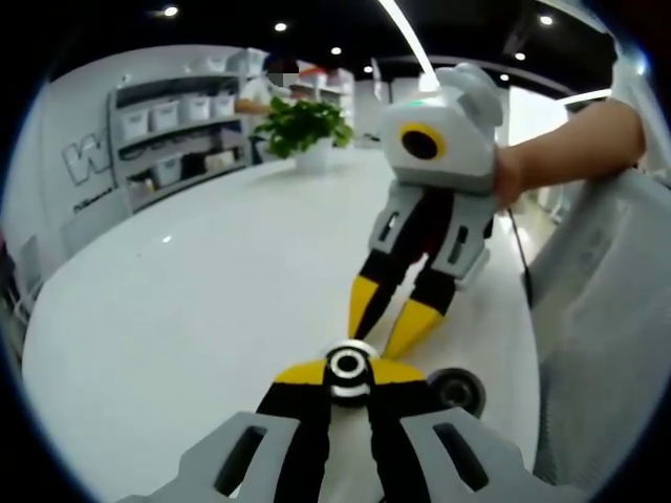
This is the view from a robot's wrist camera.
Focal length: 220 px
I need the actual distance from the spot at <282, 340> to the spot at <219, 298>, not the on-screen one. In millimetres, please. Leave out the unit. 95
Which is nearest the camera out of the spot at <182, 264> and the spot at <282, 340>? spot at <282, 340>
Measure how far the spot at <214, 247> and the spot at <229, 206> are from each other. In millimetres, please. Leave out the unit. 228
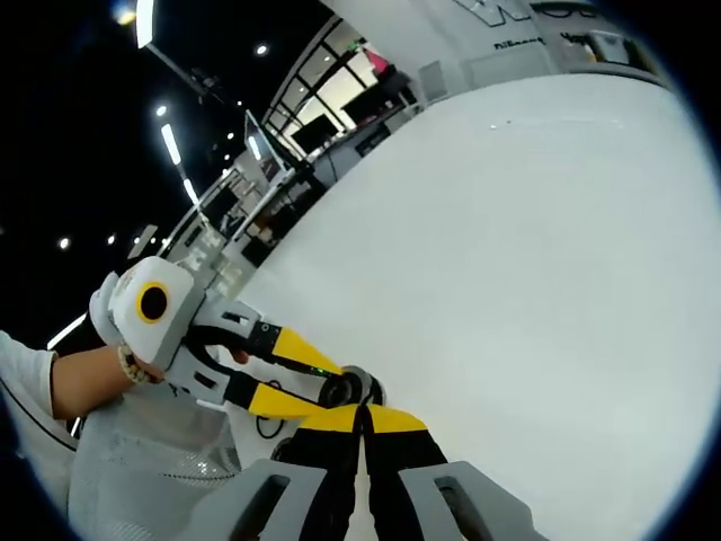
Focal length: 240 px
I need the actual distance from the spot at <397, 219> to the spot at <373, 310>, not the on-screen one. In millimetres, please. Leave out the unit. 131
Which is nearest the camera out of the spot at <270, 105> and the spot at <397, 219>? spot at <397, 219>
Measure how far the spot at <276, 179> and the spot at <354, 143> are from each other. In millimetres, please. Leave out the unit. 1293
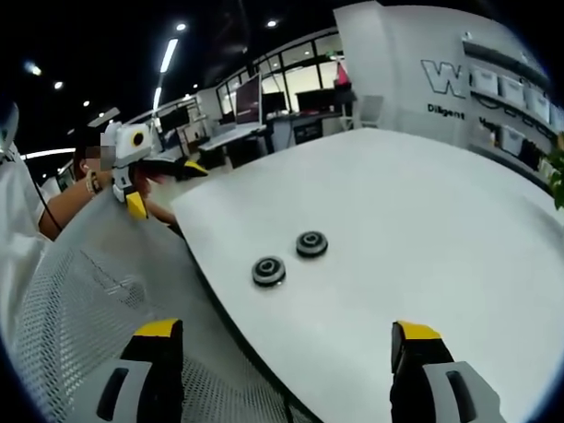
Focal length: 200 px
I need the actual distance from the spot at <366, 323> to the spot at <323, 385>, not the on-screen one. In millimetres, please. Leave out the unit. 79
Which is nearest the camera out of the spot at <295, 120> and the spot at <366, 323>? spot at <366, 323>
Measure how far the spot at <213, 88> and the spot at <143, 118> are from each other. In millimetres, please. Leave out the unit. 1672
